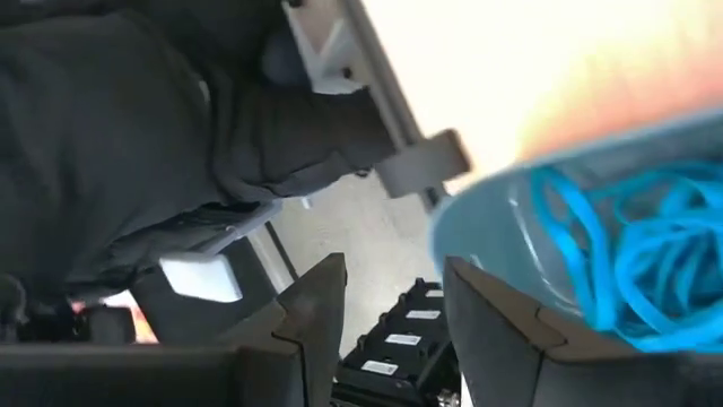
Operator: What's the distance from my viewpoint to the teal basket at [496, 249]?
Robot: I'd estimate 17.0 cm.
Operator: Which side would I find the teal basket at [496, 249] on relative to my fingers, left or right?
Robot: My answer: right.
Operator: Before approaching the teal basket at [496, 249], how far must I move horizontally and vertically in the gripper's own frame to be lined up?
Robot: Go 5.2 cm right and 2.3 cm down.
